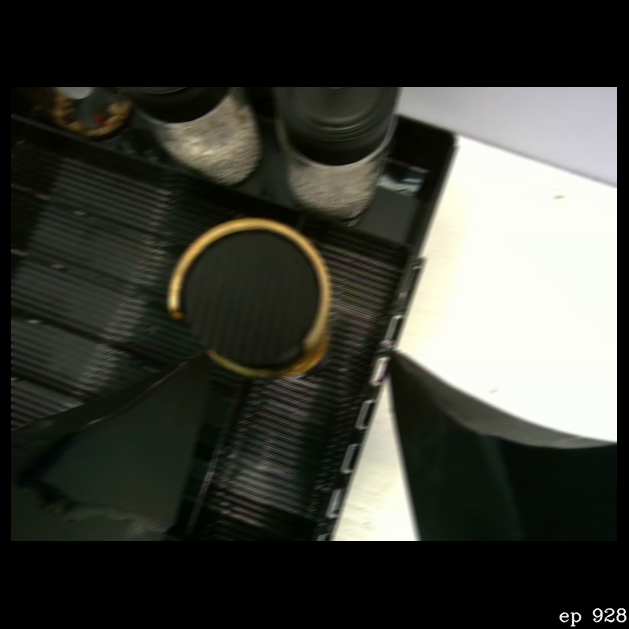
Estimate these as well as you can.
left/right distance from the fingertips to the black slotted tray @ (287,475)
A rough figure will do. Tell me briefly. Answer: Maybe 12 mm left.
